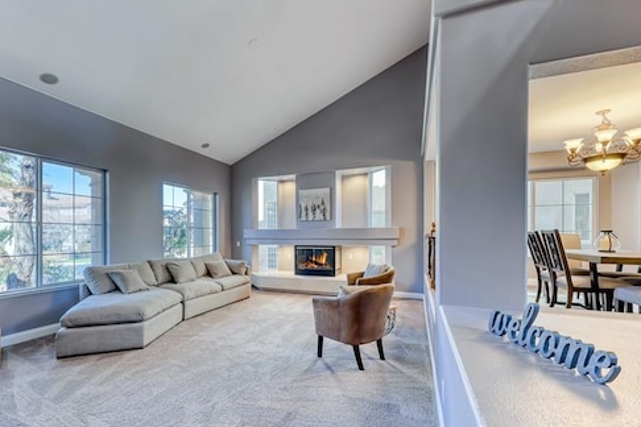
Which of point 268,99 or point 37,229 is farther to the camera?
point 268,99

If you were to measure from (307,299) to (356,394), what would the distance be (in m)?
3.56

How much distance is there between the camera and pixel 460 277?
6.84 ft

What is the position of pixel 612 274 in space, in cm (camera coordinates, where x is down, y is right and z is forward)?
(72, 323, 405)

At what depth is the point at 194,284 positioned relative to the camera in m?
4.89

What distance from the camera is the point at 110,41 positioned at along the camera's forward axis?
369 cm

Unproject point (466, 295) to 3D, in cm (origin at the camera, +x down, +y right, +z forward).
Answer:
(51, 87, 208)

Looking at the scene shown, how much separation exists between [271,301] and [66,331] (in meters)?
3.36

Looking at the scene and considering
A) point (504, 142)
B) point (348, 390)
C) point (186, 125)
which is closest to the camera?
point (504, 142)

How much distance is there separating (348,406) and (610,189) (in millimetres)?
6375

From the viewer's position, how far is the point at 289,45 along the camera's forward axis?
5.06m

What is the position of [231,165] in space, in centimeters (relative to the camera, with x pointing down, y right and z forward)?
(-114, -222, 794)

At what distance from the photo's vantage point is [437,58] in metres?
2.52

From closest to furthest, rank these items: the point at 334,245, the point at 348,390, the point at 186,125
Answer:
1. the point at 348,390
2. the point at 186,125
3. the point at 334,245

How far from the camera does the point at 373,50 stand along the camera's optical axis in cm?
614

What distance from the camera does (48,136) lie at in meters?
3.95

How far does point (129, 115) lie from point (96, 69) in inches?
41.8

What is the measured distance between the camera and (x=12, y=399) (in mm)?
2118

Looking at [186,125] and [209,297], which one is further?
[186,125]

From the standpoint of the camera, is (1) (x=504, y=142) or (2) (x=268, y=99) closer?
(1) (x=504, y=142)

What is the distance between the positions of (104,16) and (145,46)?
1.85 feet

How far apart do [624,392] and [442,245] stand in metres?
1.13

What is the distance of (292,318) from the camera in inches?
185
